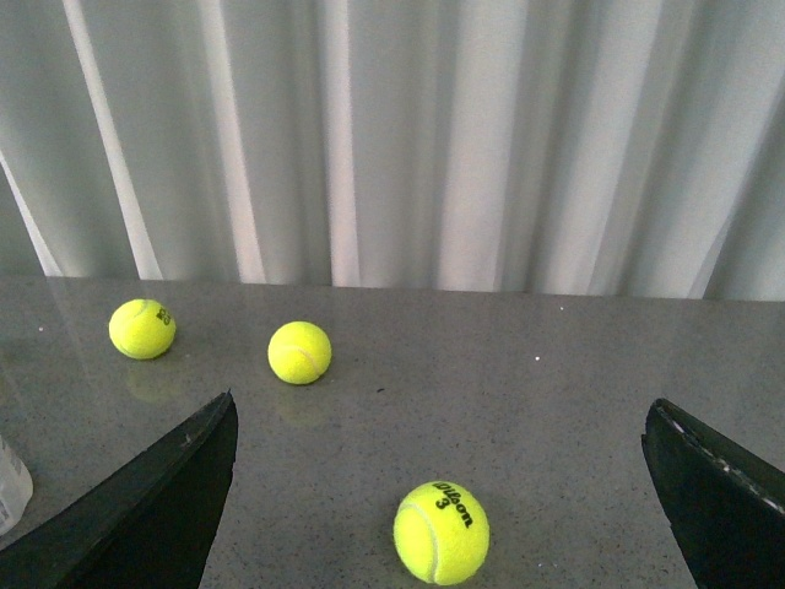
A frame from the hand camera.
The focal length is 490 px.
> How much should the end effector move right or left, up or down, and forward or back to get to the ball at pixel (439, 530)?
Go 2.3 cm right, 22.3 cm down and 12.6 cm forward.
